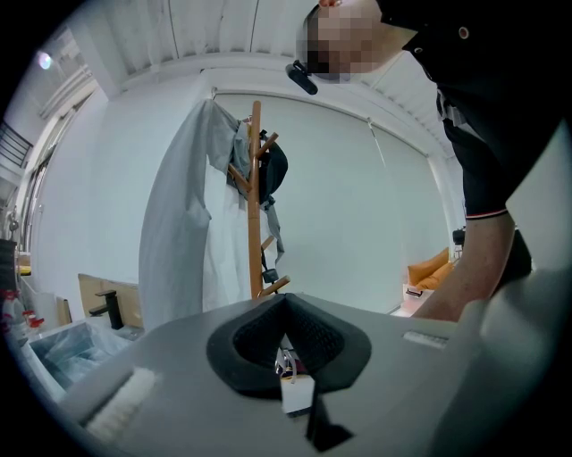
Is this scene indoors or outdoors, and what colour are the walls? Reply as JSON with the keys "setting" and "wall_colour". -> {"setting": "indoors", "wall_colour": "white"}
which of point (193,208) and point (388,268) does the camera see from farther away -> point (388,268)
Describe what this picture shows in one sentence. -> A wide-angle view from a gripper shows a person in a dark short-sleeved shirt leaning over a pale surface, with a wooden coat stand holding grey cloth behind.
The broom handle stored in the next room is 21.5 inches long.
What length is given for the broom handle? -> 21.5 inches
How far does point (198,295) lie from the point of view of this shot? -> 9.9 cm
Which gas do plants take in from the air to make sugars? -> Carbon dioxide
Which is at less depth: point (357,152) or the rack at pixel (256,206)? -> the rack at pixel (256,206)
